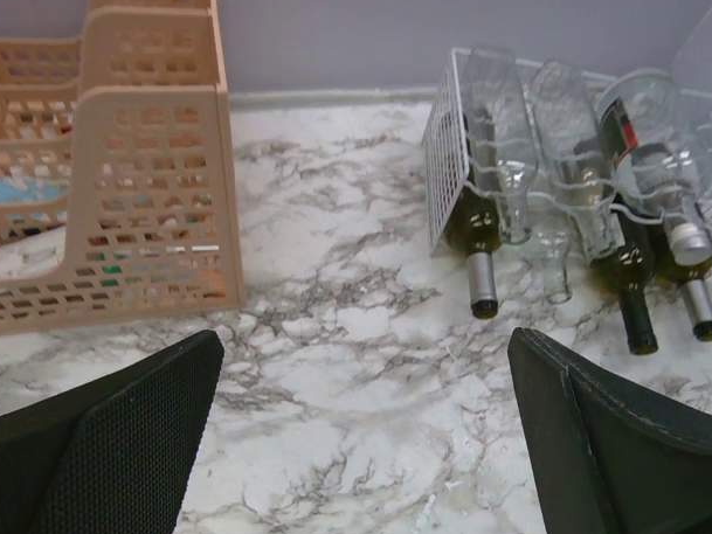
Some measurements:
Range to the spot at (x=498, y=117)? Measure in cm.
53.5

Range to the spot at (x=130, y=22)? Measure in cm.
35.4

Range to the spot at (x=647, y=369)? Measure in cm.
56.1

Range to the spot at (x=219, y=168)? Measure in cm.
37.0

